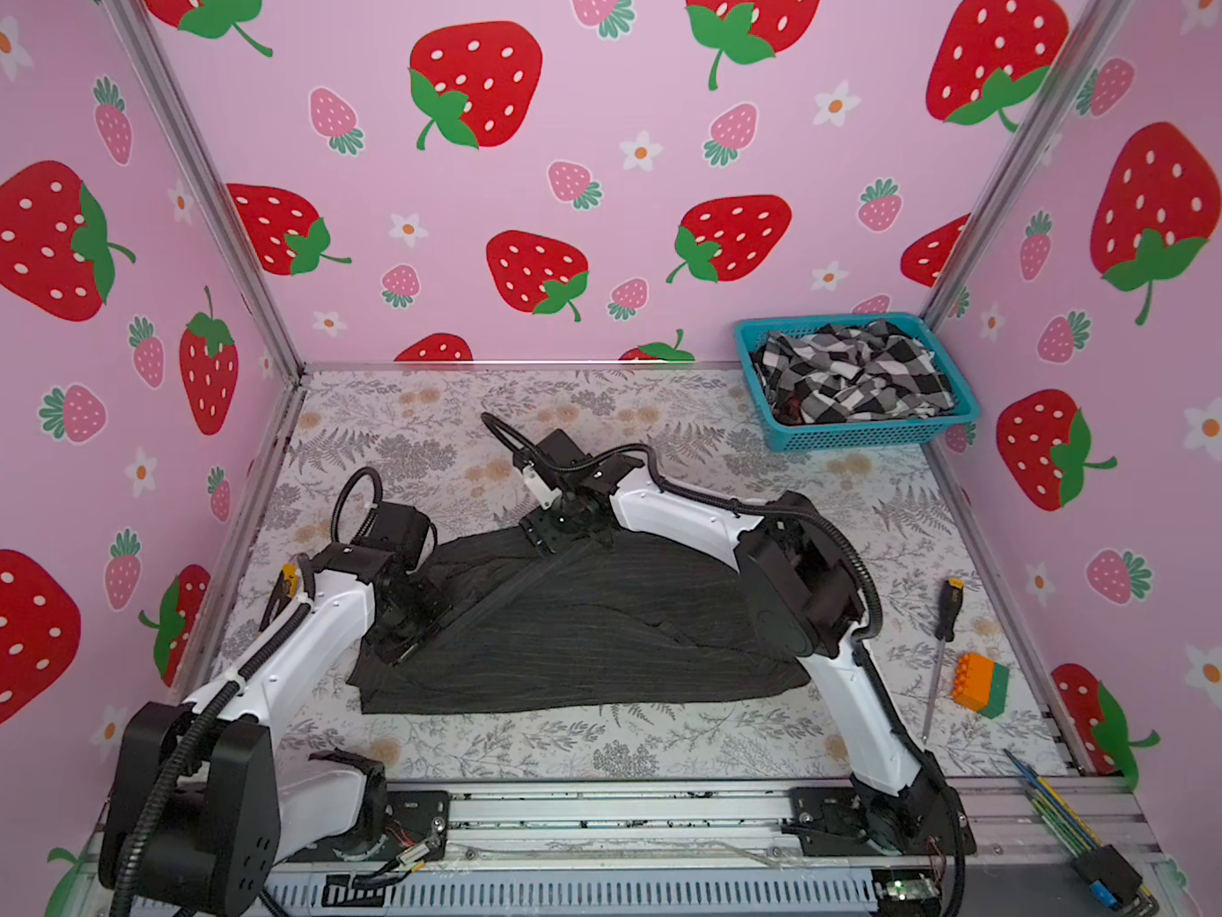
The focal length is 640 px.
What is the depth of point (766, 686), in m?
0.82
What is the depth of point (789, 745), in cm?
81.3
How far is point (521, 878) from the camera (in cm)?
72.3
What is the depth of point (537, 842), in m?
0.75
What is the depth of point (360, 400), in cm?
118.8
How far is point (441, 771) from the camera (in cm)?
79.8
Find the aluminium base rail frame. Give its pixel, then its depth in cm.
(751, 849), 74.5 cm
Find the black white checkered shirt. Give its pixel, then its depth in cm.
(813, 376), 107.9 cm
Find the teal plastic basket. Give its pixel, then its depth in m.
(749, 333), 1.158 m
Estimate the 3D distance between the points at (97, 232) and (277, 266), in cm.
33.3
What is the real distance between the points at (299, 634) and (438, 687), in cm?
37.5
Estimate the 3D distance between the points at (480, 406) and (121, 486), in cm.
55.4
